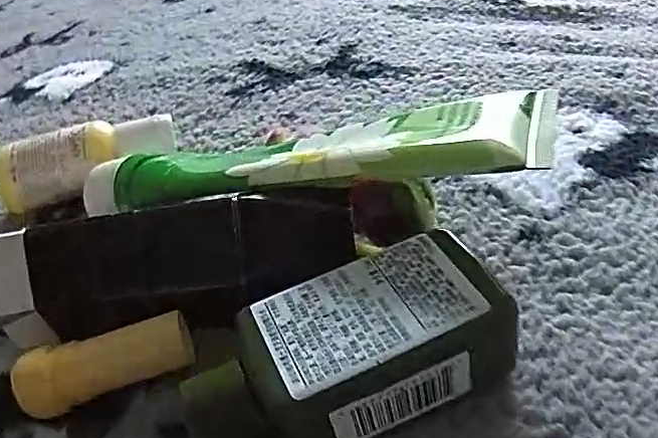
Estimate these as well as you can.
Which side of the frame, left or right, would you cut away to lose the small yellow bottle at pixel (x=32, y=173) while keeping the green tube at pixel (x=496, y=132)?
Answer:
left
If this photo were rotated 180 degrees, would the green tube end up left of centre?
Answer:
yes
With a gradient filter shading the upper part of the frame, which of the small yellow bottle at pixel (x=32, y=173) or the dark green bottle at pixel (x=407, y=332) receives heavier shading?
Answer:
the small yellow bottle
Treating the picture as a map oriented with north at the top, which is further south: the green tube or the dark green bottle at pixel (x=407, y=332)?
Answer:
the dark green bottle
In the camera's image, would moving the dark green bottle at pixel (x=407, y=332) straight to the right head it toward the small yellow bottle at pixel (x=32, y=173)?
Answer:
no
